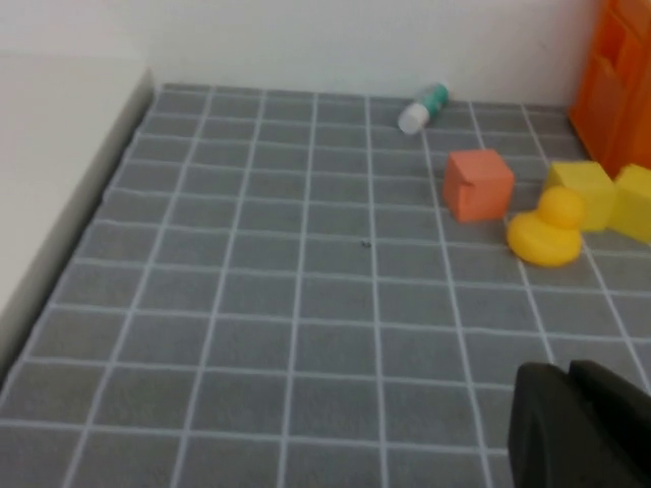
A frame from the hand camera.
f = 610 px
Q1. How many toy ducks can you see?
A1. I can see one toy duck.

Q2. Tell which is farther away: pixel (365, 334) or pixel (587, 165).
A2. Pixel (587, 165).

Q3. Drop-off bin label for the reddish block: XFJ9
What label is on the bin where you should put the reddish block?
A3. XFJ9

Q4. what depth is the yellow duck @ (546, 229) at
Use millimetres.
A4. 425 mm.

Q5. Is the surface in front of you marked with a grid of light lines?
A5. Yes, it is.

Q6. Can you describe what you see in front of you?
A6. I see a grey surface with a light grid, with a pale wall behind it and a pale raised edge on the left. Toward the back right are a reddish block, a yellow duck, yellow blocks, a small white and green cylinder and part of an orange object. A dark shape, probably part of my gripper, shows at the lower right.

